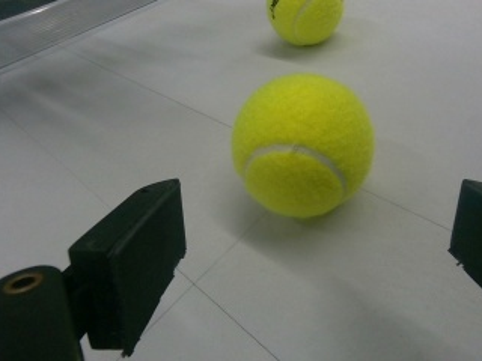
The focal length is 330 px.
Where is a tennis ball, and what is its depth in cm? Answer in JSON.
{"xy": [302, 131], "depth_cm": 12.7}
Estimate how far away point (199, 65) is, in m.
0.30
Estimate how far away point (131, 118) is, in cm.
25.5
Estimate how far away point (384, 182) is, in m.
0.18
